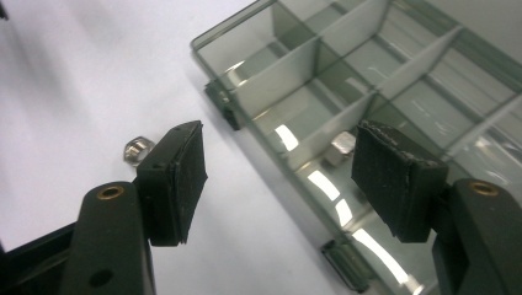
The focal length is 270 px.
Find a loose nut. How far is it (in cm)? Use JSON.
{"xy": [136, 149], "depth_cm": 18.0}
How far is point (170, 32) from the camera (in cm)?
23.2
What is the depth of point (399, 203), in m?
0.08
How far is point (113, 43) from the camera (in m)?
0.24
